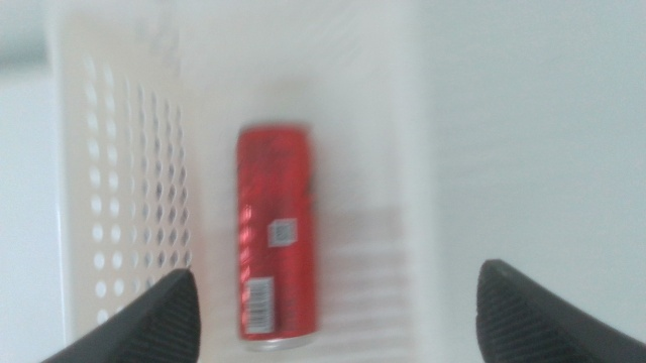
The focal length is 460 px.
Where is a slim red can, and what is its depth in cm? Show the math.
Pixel: (277, 235)
Endpoints: (238, 238), (313, 236)
Size in the image = √((313 - 238)² + (238 - 236)²) = 75 px
Actual size ≈ 4.5 cm
Distance from the camera = focal length · actual size / size in the image = 460 · 4.5 / 75 = 27.6 cm
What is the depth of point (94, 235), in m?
0.248
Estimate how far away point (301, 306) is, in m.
0.270
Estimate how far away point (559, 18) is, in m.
0.347
